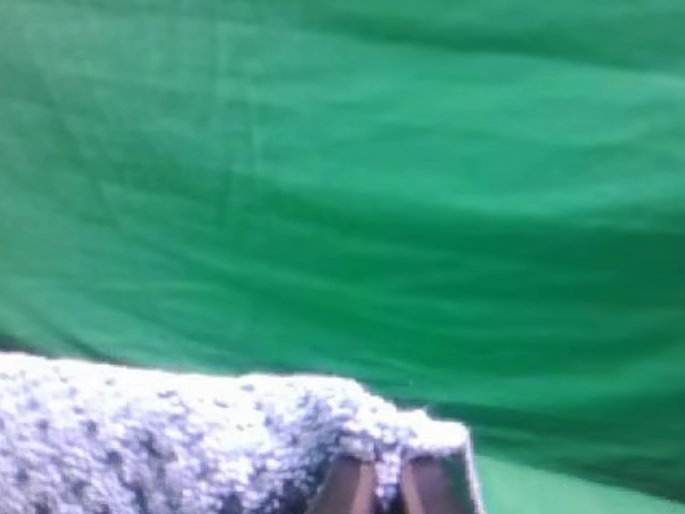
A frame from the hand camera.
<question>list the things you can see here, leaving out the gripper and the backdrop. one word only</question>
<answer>towel</answer>
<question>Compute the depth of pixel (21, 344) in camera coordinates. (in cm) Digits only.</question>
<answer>88.9</answer>
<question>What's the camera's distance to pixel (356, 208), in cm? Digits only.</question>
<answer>63.1</answer>
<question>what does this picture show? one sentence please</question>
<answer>a gripper is pinching a fluffy whitish-grey cloth in front of a wrinkled green sheet.</answer>
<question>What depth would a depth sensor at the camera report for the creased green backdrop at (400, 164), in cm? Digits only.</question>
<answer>59.8</answer>
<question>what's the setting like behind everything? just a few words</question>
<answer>a wrinkled green fabric sheet</answer>
